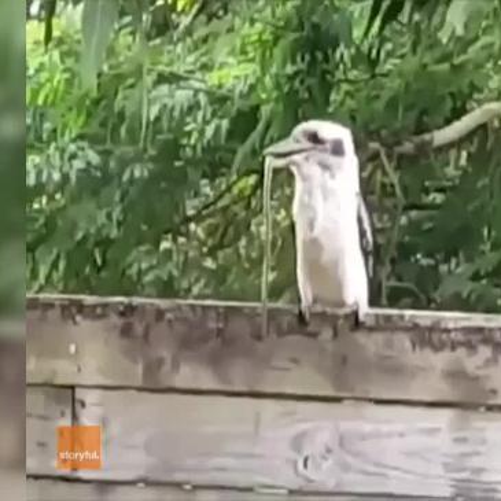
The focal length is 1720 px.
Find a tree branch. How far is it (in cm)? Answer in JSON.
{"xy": [467, 128], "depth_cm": 295.8}
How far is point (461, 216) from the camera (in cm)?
295.7
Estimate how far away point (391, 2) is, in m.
2.964
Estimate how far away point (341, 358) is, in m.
2.980
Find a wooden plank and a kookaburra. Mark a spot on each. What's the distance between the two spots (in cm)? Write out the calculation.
Wooden plank: at (372, 357), depth: about 297.4 cm
Kookaburra: at (327, 216), depth: about 298.7 cm
Difference in the image plane: about 25.7 cm
Depth difference = 298.7 - 297.4 = 1.3 cm
Distance = sqrt(difference in the image plane^2 + depth difference^2) = sqrt(25.7^2 + 1.3^2) = 25.7 cm
